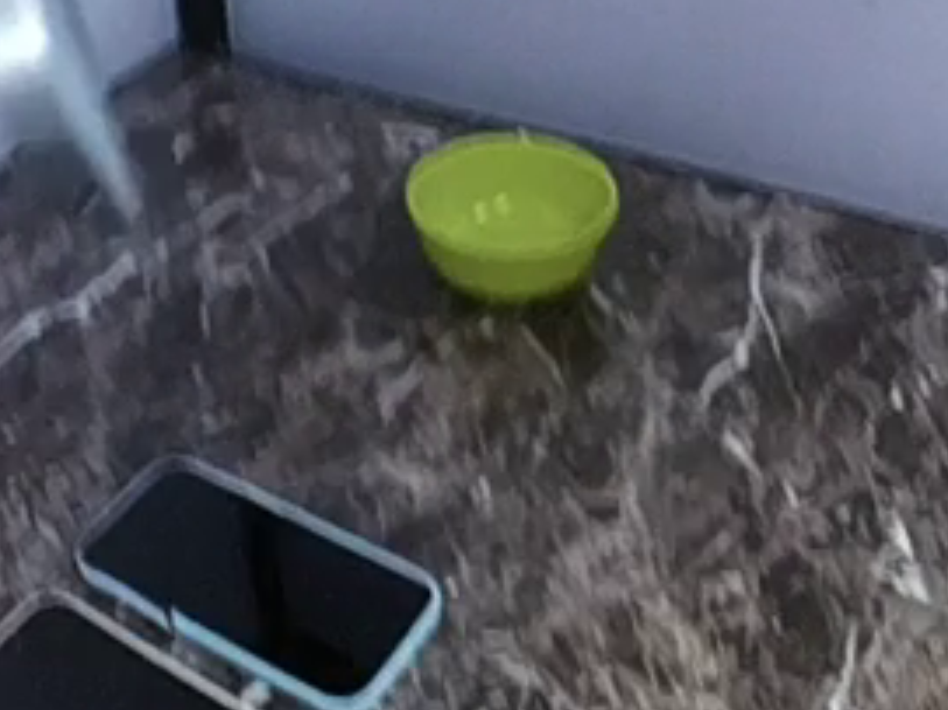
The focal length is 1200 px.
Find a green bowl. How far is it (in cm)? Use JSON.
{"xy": [512, 211], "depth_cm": 68.8}
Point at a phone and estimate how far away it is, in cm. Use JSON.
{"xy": [61, 694], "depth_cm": 42.0}
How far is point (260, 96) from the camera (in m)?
0.83
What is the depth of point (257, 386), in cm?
58.7
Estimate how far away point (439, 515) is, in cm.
52.4
